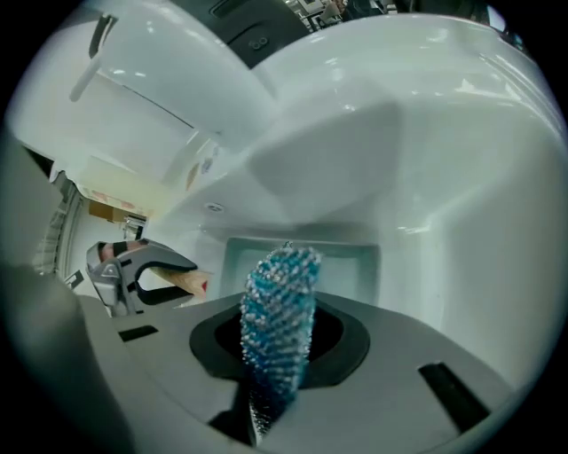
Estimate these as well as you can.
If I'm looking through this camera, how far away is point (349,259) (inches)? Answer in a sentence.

Point (349,259) appears at a camera distance of 6.2 inches.

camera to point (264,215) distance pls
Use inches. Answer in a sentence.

From where the picture was taken, point (264,215) is about 6.4 inches away.

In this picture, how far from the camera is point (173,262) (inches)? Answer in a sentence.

Point (173,262) appears at a camera distance of 5.9 inches.

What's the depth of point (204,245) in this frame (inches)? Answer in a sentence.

The z-distance from the camera to point (204,245) is 8.9 inches.

